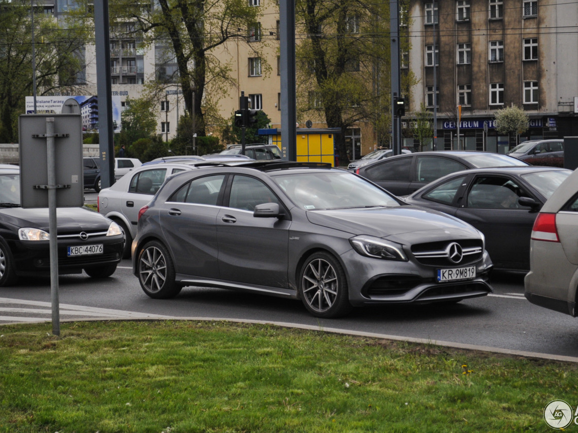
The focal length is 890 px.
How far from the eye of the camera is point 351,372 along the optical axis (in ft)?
19.8

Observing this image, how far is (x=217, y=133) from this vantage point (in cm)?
7390

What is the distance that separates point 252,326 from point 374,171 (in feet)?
27.2

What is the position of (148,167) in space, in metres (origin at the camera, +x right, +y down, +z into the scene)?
(-2.52, -0.88, 16.04)

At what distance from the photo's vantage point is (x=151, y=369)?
6.31 metres

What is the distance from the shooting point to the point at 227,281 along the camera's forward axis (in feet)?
33.2

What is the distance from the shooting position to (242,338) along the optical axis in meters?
7.47

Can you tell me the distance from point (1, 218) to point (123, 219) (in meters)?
3.27

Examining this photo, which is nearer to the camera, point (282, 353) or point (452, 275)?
point (282, 353)

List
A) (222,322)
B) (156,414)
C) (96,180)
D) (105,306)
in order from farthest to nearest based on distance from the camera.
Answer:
(96,180)
(105,306)
(222,322)
(156,414)

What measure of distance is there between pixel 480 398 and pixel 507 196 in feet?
21.1

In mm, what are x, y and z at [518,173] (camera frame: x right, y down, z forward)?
(2949, -548, 11466)

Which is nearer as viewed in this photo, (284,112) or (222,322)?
(222,322)

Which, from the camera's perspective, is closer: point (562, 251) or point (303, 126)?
point (562, 251)

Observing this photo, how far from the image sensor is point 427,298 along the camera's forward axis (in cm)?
866

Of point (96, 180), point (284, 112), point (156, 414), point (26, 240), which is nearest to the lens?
point (156, 414)

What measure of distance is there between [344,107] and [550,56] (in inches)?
792

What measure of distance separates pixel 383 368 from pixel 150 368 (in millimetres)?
1650

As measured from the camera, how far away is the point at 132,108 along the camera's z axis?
47.5 metres

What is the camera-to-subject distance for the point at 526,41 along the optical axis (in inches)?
2672

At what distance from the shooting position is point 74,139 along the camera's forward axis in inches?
311

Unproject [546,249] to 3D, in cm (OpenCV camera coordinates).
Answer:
(212, 28, 734)

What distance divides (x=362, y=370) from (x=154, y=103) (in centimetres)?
4219
